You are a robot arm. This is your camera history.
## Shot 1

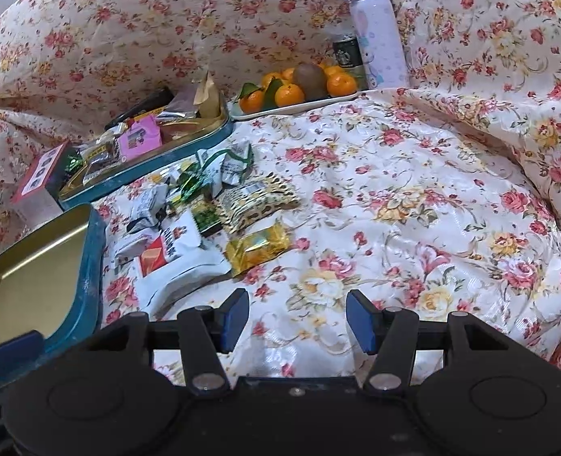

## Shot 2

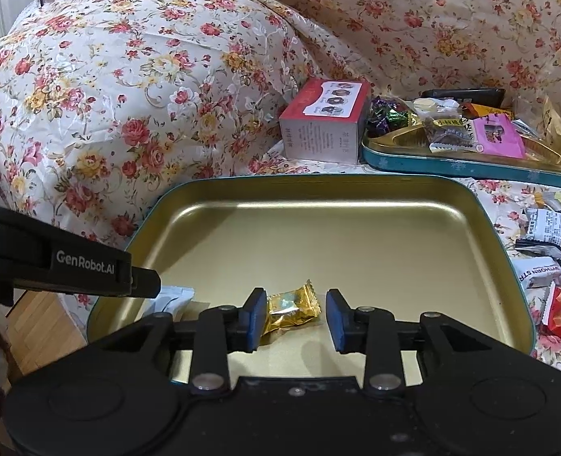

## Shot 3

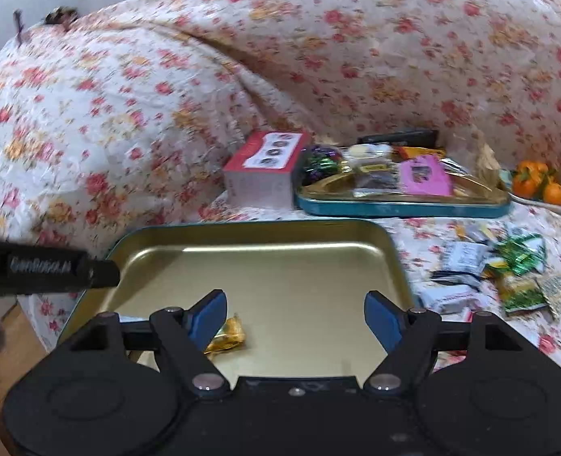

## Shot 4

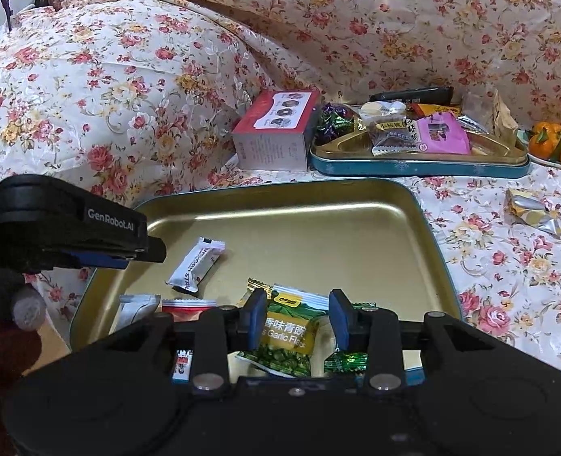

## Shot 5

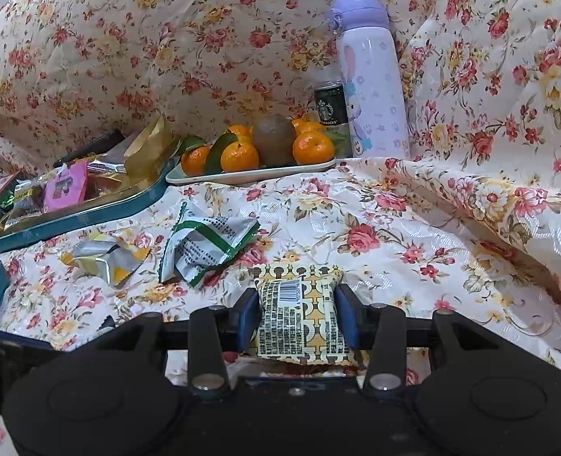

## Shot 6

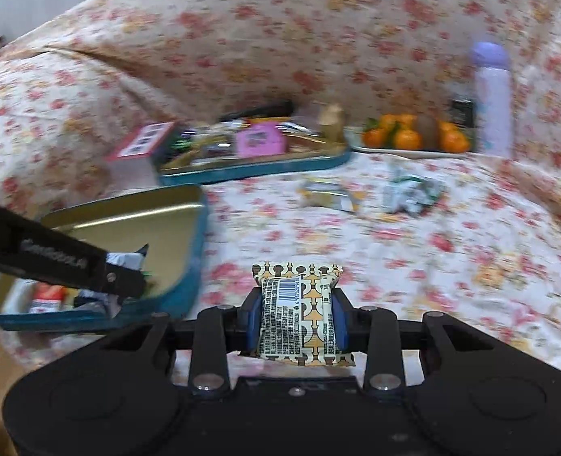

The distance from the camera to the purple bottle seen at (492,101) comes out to 34.4 centimeters.
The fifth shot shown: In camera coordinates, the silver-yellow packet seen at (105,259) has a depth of 20.9 centimeters.
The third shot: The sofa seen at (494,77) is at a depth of 33.8 centimeters.
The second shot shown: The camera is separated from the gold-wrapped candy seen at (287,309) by 19.8 centimeters.
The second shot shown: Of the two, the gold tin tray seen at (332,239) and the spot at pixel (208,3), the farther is the spot at pixel (208,3).
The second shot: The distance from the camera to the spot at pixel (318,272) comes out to 24.1 centimeters.
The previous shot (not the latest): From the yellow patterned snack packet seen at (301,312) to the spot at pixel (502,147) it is 18.7 centimeters.
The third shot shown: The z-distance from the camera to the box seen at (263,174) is 40.4 centimeters.
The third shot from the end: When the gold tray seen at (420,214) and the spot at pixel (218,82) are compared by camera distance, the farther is the spot at pixel (218,82).
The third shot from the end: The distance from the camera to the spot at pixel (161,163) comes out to 33.8 centimeters.
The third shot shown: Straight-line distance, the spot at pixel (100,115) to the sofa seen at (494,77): 56.4 centimeters.
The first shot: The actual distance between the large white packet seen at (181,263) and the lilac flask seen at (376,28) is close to 38.5 centimeters.
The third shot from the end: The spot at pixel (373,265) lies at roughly 25.4 centimeters from the camera.
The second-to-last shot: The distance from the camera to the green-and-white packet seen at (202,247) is 19.5 centimeters.
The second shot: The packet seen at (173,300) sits 21.6 centimeters from the camera.
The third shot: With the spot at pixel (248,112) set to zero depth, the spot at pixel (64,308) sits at -24.2 centimeters.
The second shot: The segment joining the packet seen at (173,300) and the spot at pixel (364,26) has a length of 45.6 centimeters.
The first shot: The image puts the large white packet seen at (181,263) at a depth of 22.8 centimeters.
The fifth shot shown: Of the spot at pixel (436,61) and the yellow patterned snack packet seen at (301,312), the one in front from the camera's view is the yellow patterned snack packet seen at (301,312).
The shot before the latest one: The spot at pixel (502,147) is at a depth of 17.3 centimeters.
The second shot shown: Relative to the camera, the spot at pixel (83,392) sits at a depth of 4.5 centimeters.
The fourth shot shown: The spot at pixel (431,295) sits 21.5 centimeters from the camera.
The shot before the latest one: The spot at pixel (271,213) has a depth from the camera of 24.1 centimeters.
